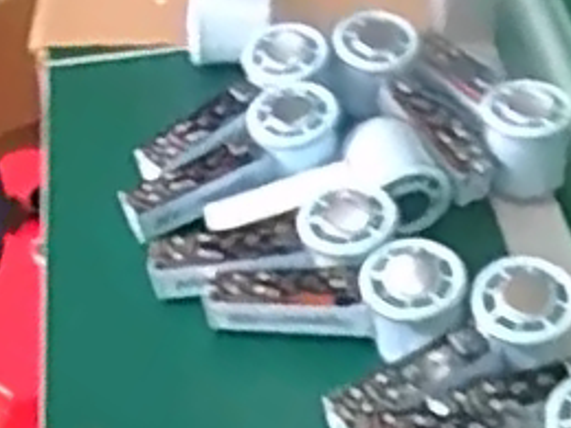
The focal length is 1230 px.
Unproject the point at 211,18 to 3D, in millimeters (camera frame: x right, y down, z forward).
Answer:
(-54, -143, 894)

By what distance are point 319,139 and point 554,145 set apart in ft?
0.483

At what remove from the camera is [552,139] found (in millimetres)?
770

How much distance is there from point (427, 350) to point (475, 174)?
145mm

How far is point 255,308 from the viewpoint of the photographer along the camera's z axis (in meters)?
0.718

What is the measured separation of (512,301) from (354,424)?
0.363 feet

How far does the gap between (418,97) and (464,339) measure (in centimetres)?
19.3

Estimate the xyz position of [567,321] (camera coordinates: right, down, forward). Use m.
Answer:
(0.150, 0.057, 0.664)

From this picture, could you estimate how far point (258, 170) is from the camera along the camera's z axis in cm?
79.1

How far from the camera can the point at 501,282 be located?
0.687 metres

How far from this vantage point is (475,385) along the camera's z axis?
0.669m

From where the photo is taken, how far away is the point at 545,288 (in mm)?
679

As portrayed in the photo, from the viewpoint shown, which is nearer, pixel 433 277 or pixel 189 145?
pixel 433 277

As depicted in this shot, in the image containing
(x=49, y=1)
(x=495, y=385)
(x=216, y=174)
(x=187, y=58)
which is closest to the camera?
(x=495, y=385)

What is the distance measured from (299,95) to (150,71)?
18.5 centimetres

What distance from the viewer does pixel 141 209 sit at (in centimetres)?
77.7

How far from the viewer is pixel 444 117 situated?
798 millimetres

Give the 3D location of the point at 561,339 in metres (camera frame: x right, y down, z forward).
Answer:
(0.146, 0.066, 0.661)

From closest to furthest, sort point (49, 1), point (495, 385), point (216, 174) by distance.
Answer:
point (495, 385), point (216, 174), point (49, 1)

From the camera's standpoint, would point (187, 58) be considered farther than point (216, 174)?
Yes

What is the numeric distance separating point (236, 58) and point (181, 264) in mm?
213

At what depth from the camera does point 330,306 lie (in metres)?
0.710

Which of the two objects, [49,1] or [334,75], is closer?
[334,75]
